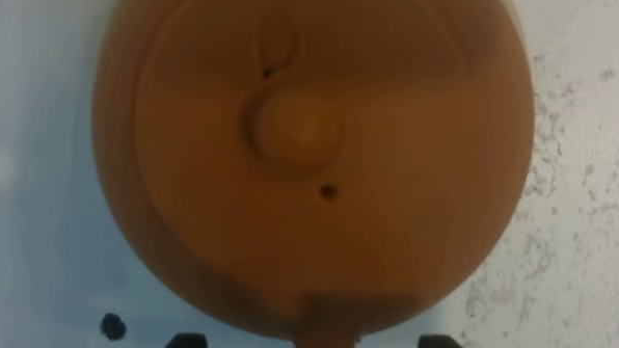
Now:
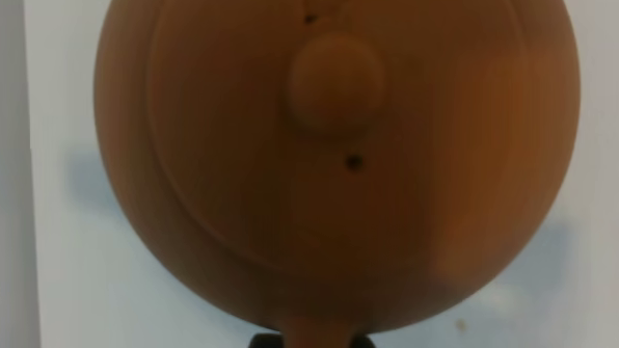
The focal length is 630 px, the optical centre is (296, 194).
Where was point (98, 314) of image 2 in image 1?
out of view
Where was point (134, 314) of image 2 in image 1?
out of view
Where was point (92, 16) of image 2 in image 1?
out of view
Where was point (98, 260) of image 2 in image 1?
out of view
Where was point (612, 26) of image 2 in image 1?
out of view
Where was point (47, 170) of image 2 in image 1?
out of view
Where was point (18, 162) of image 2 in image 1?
out of view
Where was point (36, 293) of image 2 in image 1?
out of view
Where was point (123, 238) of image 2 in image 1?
out of view
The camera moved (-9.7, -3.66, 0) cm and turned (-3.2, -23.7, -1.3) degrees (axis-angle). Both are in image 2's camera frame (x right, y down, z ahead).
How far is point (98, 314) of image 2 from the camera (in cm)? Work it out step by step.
Same point in image 1: out of view, so can't triangulate
Depth ≈ 29.3 cm
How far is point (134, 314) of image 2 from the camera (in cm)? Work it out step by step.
Same point in image 1: out of view, so can't triangulate
Depth ≈ 28.3 cm
